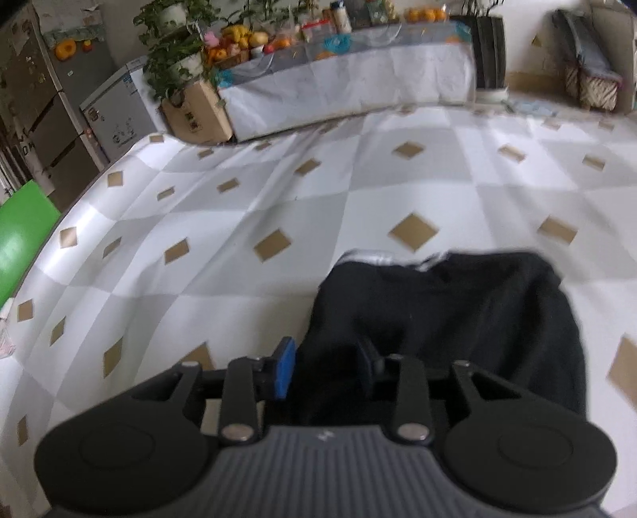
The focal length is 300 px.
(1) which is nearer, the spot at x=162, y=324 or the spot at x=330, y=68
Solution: the spot at x=162, y=324
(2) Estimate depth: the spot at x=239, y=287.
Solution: 30.4 centimetres
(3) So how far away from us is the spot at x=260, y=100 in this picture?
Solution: 123.7 centimetres
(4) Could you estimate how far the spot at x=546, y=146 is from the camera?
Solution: 37.9 centimetres
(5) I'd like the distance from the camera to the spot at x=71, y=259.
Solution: 44.3 centimetres
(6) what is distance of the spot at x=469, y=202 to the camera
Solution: 31.1 centimetres
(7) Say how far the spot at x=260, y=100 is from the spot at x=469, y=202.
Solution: 129.5 centimetres
